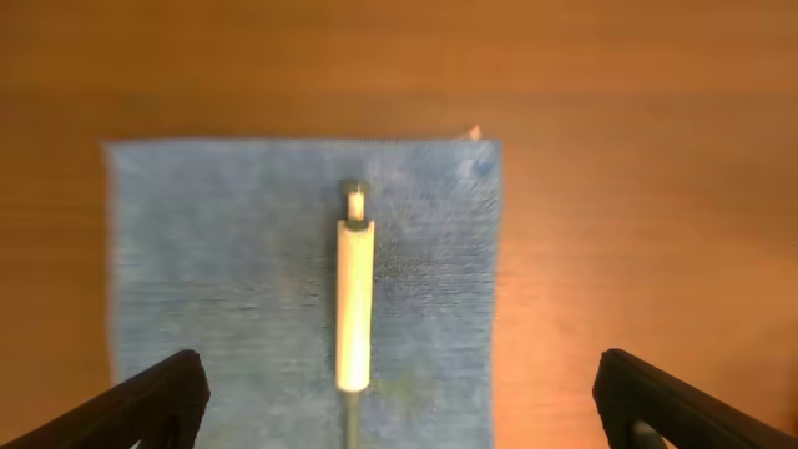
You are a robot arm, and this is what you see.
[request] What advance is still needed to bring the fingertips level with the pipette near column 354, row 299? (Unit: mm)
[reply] 167 mm
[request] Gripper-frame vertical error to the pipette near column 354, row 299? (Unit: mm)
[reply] 105 mm down
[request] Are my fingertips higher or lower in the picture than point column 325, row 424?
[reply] Higher
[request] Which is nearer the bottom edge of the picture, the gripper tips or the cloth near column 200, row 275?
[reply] The gripper tips
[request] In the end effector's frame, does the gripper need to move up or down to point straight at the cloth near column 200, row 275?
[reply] Down
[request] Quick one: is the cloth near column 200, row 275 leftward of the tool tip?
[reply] Yes
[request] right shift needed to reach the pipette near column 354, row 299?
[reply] No
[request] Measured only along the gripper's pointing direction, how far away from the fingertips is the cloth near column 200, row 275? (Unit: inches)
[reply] 6.7 in
